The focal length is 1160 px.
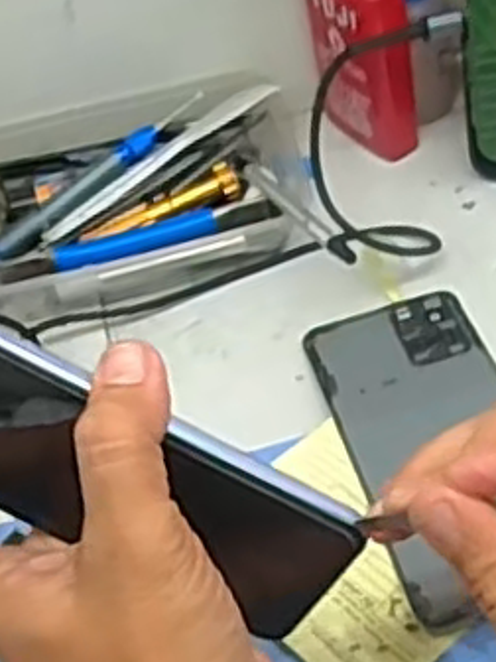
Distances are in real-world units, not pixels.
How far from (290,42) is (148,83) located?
73mm

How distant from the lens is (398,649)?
16.00 inches

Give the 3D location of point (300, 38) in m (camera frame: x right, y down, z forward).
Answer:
(0.026, -0.144, 0.572)

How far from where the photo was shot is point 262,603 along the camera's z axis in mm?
397

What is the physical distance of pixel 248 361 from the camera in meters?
0.515

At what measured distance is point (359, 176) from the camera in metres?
0.579

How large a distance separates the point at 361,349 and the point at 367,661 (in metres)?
0.145

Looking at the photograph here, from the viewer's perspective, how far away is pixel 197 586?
31.7 centimetres

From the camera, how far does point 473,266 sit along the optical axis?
52.6cm

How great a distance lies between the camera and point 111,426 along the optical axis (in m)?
0.318

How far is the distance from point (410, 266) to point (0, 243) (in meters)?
0.191

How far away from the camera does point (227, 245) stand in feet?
1.768

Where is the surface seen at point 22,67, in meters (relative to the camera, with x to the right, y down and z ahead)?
(-0.106, -0.125, 0.568)

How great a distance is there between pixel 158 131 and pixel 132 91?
26 mm

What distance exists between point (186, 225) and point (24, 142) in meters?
0.099

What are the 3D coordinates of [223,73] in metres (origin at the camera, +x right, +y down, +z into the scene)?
(-0.012, -0.128, 0.582)

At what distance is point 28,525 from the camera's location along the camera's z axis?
1.288ft
